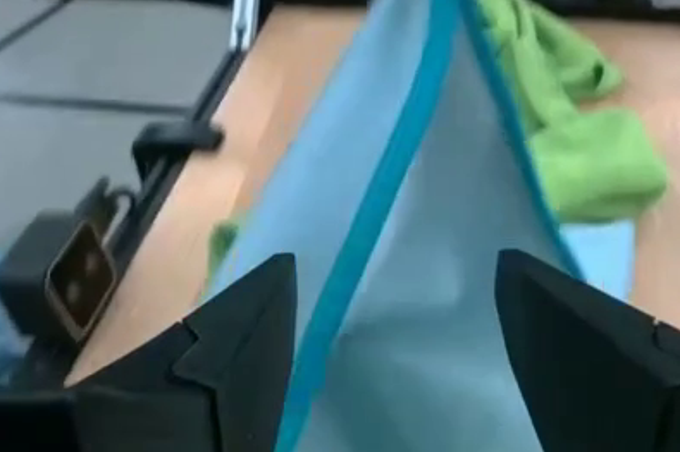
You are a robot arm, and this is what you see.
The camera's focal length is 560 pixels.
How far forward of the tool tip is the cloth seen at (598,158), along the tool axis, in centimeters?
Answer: 21.8 centimeters
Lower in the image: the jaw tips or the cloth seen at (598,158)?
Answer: the jaw tips
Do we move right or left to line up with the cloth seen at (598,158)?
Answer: right
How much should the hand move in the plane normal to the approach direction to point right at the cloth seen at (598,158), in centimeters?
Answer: right by 14.1 centimeters, then down by 5.0 centimeters
